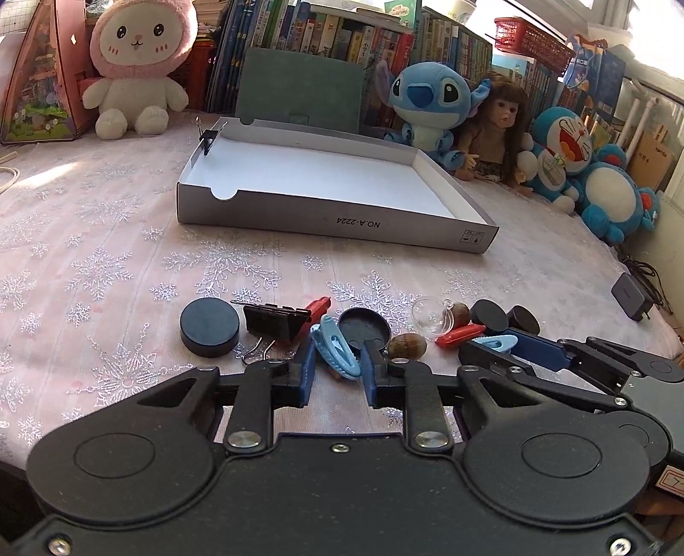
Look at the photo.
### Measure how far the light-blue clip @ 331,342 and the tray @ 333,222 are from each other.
11.6cm

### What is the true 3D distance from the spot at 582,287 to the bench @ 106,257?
50.7cm

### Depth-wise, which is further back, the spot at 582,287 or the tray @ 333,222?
the spot at 582,287

